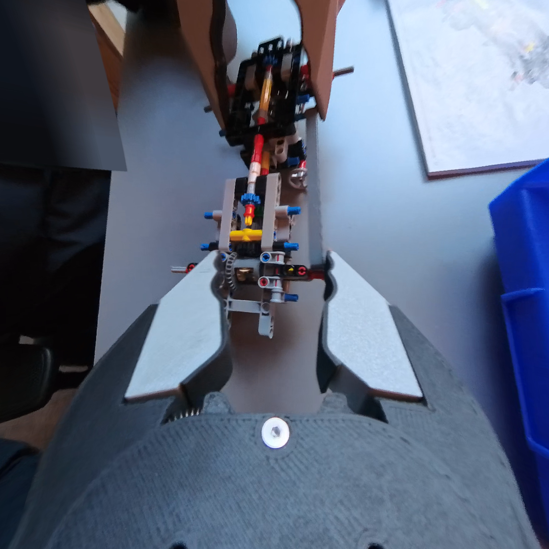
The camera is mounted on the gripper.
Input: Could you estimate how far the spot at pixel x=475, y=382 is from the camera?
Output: 15.0 centimeters.
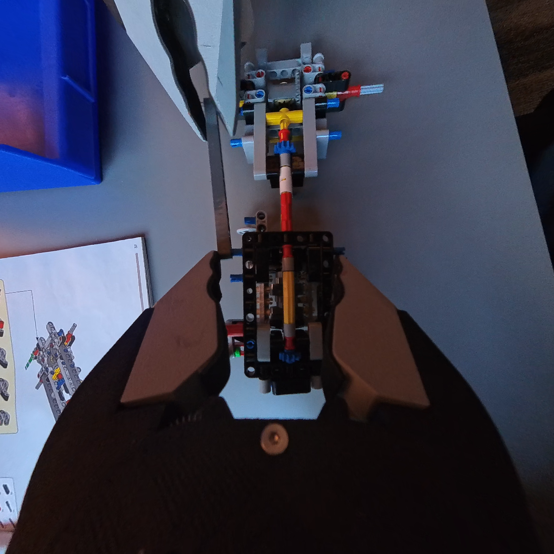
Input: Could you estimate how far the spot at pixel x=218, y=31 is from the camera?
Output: 12.0 centimeters.
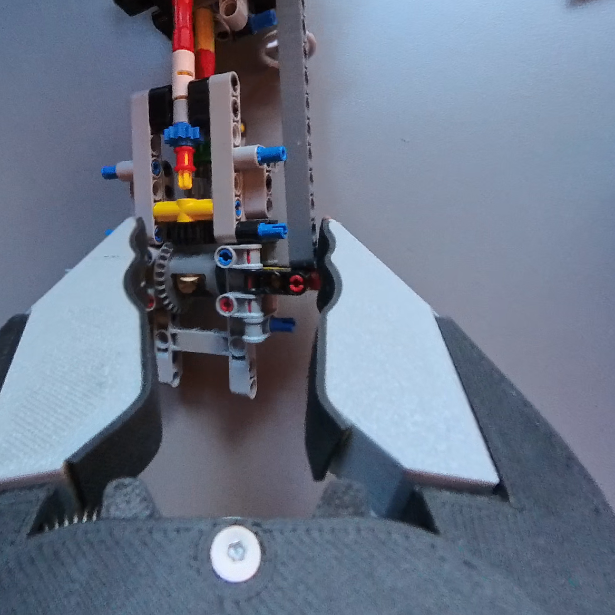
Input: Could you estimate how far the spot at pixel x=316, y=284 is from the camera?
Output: 13.5 centimeters.
